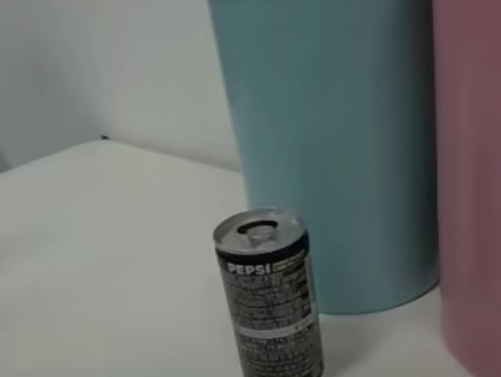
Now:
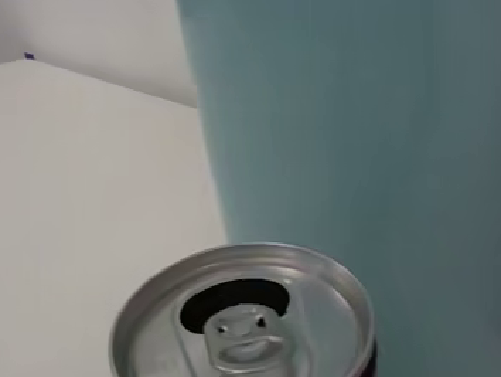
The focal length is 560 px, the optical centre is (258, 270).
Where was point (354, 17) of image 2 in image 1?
[303, 123]
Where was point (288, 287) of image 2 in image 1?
[277, 221]
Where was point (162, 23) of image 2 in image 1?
[208, 115]
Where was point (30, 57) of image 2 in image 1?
[105, 138]
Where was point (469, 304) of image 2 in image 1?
[369, 248]
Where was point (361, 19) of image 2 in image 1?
[306, 123]
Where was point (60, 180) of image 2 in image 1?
[142, 216]
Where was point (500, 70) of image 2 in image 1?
[361, 141]
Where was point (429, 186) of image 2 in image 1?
[340, 189]
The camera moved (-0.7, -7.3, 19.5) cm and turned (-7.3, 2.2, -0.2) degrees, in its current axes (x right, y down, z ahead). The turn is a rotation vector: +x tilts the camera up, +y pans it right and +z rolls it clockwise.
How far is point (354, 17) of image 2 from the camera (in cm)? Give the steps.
Match in image 1: (303, 123)
Lens distortion: small
Without the rotation = (303, 123) rotated by (7.3, -2.2, 0.2) degrees = (284, 44)
Disparity in x = 284 - 354 = -70 px
Pixels from centre = 284 - 258 = 26 px
Depth = (focal length * move right - pixels from centre * move ahead) / disparity = (560 * (-0.7) - 26 * 19.5) / (-70) = (-392 - 507) / (-70) = -899 / (-70) = 12.8 cm
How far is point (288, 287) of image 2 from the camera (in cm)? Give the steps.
Match in image 1: (277, 221)
Lens distortion: small
Without the rotation = (277, 221) rotated by (7.3, -2.2, 0.2) degrees = (256, 148)
Disparity in y = 148 - 287 = -139 px
Pixels from centre = 148 - 270 = -122 px
Depth = (focal length * move down - pixels from centre * move ahead) / disparity = (560 * (-7.3) - (-122) * 19.5) / (-139) = (-4088 - (-2379)) / (-139) = -1709 / (-139) = 12.3 cm
